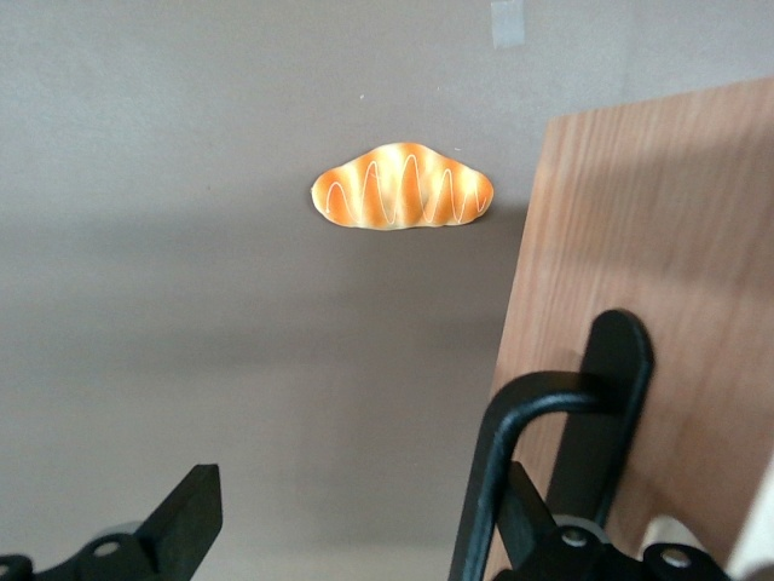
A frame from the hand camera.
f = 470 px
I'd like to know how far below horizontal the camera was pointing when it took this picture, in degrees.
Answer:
74 deg
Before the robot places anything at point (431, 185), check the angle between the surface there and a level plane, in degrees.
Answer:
12 deg
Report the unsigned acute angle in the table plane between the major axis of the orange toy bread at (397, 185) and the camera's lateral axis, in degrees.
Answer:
0 deg
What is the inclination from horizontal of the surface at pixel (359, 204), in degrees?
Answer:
13 deg
